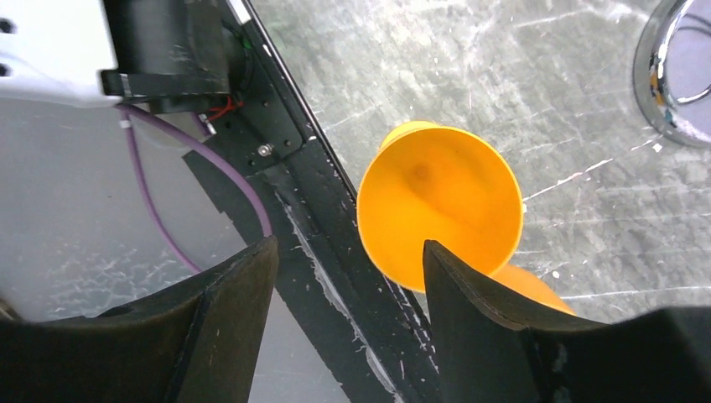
- Is it the spot at pixel (489, 351) or the spot at pixel (659, 104) that's farther from the camera? Tell me briefly.
- the spot at pixel (659, 104)
- How much farther away does the spot at pixel (117, 228) sit than the spot at pixel (50, 65)? Answer in a sentence.
- Depth difference is 216mm.
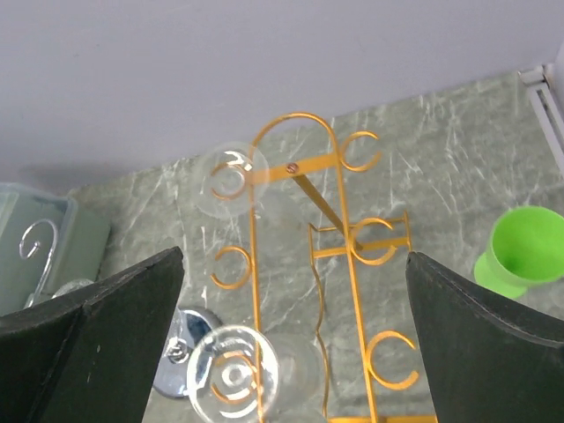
- Is it the spot at pixel (446, 256) or the spot at pixel (506, 248) that's farther from the camera? Tell me briefly.
- the spot at pixel (446, 256)
- How much farther away does the spot at pixel (418, 37) sit than the spot at pixel (254, 188)? Answer in a sentence.
- Depth difference is 237mm.
